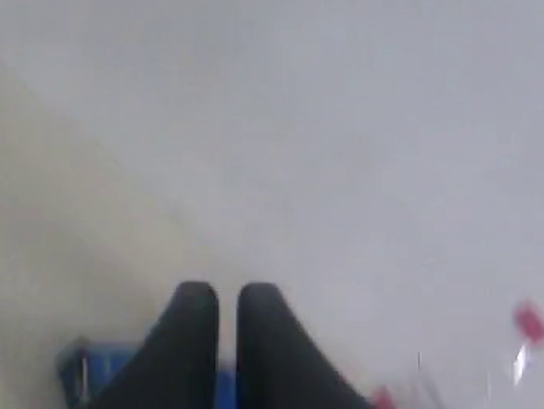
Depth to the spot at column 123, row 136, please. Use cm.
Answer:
It's about 68.2 cm away.
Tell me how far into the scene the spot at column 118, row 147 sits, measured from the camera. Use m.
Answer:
It's 0.688 m away.
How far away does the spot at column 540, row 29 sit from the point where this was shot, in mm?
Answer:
Roughly 696 mm from the viewpoint.
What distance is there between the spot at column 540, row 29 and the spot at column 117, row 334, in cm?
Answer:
~45.1 cm
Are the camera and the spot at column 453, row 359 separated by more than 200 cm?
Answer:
no
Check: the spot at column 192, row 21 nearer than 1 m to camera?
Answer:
yes
